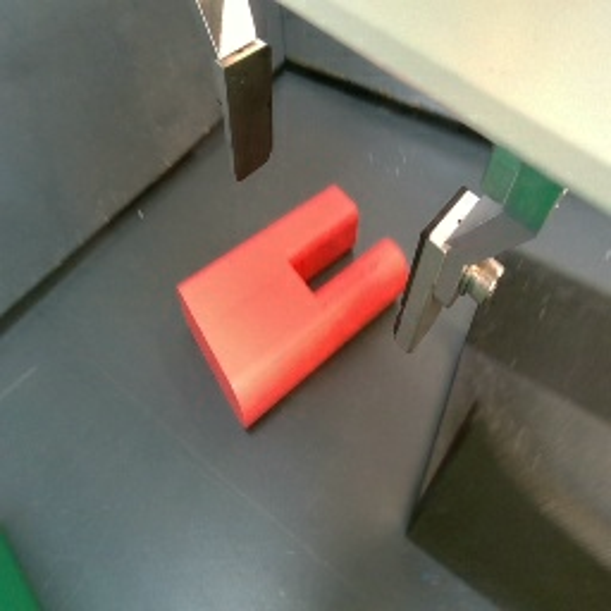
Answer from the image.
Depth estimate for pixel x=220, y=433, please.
16.9 cm.
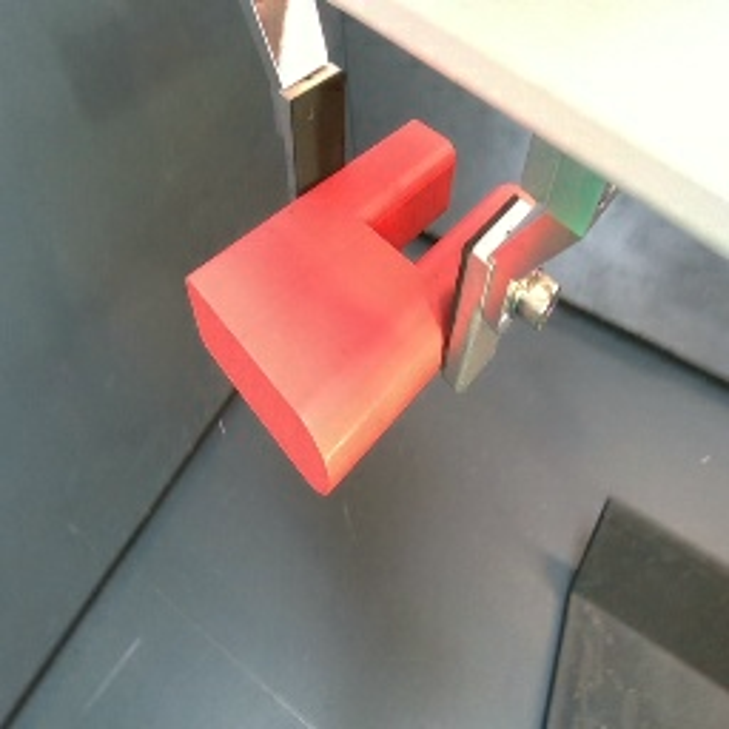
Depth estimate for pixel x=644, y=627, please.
21.3 cm.
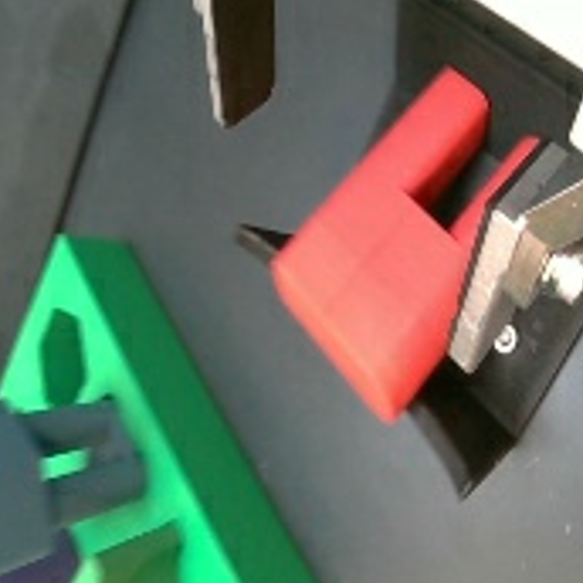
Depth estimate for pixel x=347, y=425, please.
27.9 cm.
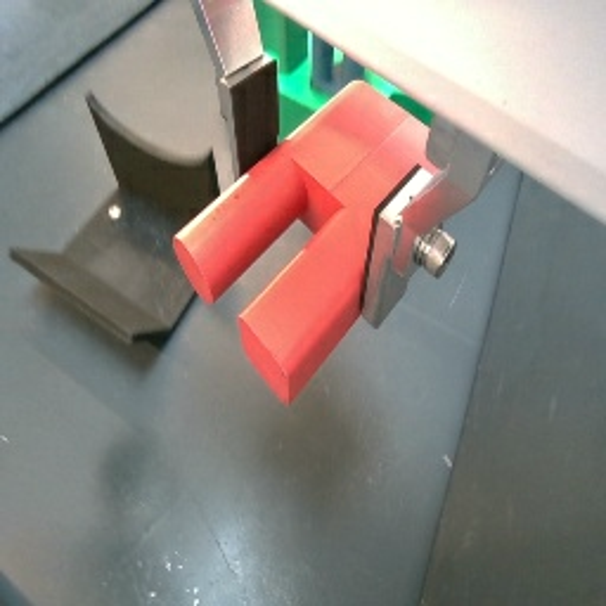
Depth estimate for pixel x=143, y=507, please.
22.5 cm.
